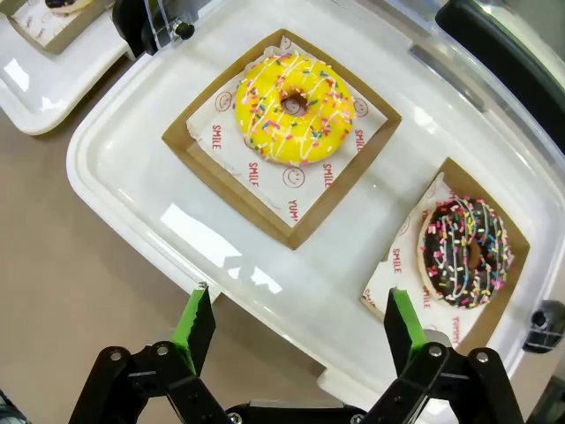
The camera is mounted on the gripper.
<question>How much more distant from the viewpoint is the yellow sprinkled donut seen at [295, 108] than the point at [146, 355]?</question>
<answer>Approximately 14.7 cm.</answer>
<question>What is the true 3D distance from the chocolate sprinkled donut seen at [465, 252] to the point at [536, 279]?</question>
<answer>Approximately 12.9 cm.</answer>
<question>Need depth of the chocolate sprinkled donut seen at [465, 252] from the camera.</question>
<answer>Approximately 22.5 cm.</answer>
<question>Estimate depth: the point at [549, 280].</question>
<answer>Approximately 25.1 cm.</answer>
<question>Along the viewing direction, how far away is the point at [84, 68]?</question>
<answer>Approximately 24.3 cm.</answer>
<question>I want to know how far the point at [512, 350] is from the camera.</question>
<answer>Approximately 24.3 cm.</answer>
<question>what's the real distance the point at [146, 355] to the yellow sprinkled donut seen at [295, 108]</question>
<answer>Approximately 20.7 cm.</answer>
